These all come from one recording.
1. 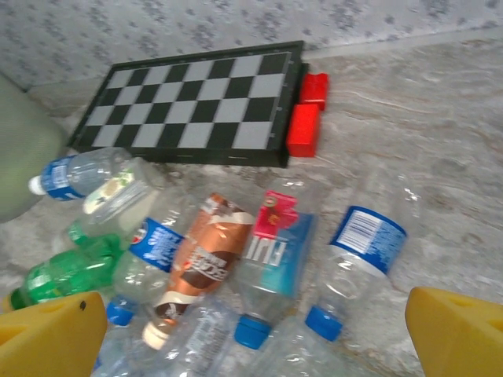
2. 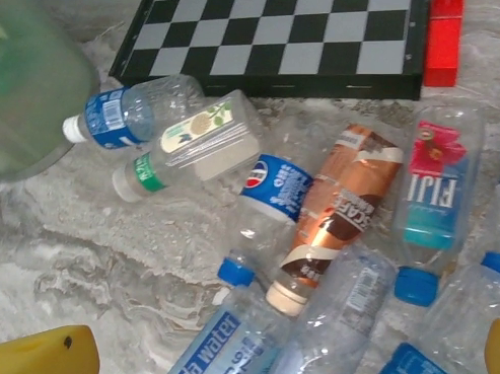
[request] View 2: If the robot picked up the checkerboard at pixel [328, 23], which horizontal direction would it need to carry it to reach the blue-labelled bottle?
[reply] Right.
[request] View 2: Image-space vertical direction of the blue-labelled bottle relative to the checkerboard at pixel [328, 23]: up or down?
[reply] Down.
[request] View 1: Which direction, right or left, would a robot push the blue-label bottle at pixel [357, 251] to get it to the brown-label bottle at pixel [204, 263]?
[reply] Left.
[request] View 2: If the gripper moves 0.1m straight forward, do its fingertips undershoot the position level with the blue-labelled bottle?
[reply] Yes.
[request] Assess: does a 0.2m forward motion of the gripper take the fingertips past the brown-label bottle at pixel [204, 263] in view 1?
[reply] Yes.
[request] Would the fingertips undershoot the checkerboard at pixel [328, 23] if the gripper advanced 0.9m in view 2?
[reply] No.
